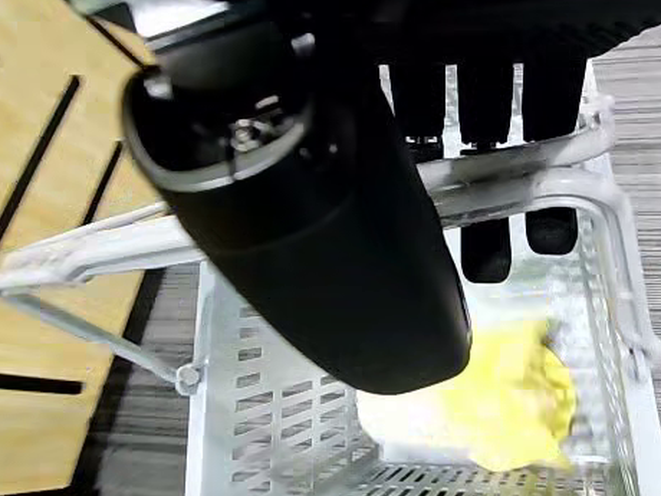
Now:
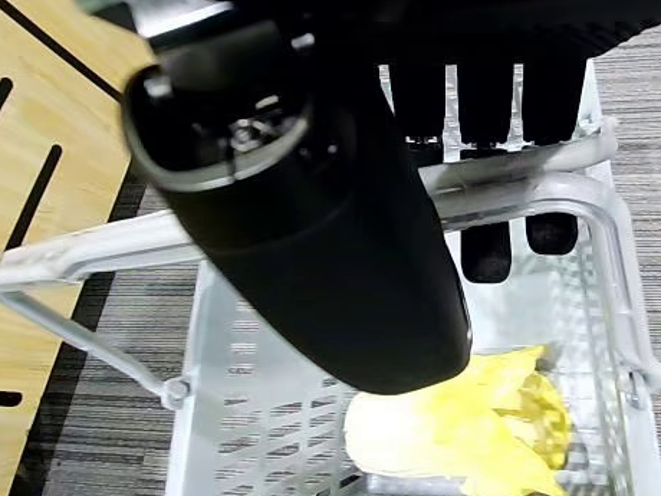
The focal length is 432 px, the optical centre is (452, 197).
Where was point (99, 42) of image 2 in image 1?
hidden
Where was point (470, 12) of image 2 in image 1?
on the gripper
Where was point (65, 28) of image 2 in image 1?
hidden
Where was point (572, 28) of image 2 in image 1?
on the gripper
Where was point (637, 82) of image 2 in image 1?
out of view
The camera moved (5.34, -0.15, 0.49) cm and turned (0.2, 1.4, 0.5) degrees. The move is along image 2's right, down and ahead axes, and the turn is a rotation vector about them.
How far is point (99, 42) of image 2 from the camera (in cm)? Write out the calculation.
In image 1: hidden, so can't triangulate
Depth ~ 68.2 cm
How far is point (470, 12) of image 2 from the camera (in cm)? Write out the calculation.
In image 1: it moves with the camera, so can't triangulate
Depth ~ 5.3 cm
